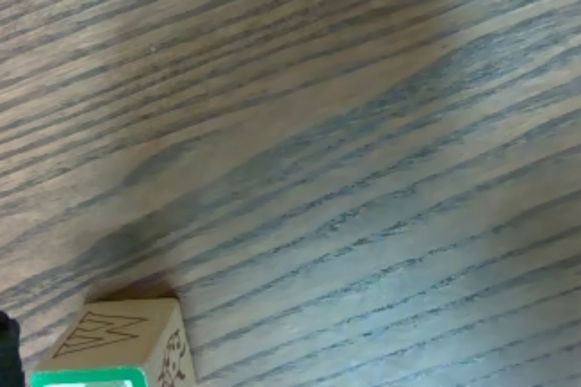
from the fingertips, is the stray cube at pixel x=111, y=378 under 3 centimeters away No
